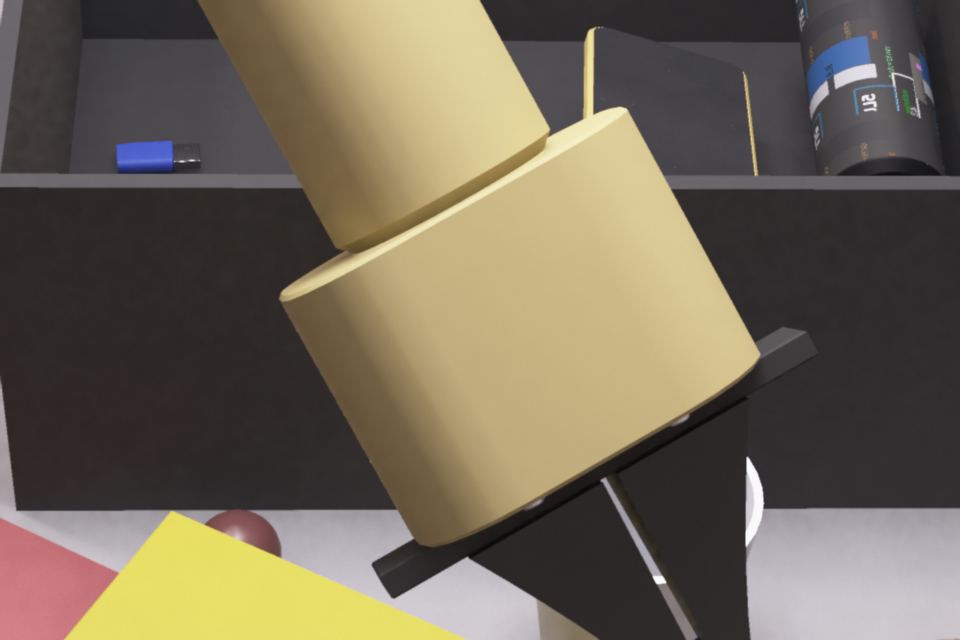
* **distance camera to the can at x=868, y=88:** 1191 mm
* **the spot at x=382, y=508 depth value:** 1124 mm
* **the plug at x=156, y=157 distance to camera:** 1254 mm
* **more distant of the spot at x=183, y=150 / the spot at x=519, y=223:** the spot at x=183, y=150
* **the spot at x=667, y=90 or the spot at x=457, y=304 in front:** the spot at x=457, y=304
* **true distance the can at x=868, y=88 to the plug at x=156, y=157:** 313 mm
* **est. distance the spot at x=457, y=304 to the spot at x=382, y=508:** 567 mm
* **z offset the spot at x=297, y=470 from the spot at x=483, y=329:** 543 mm
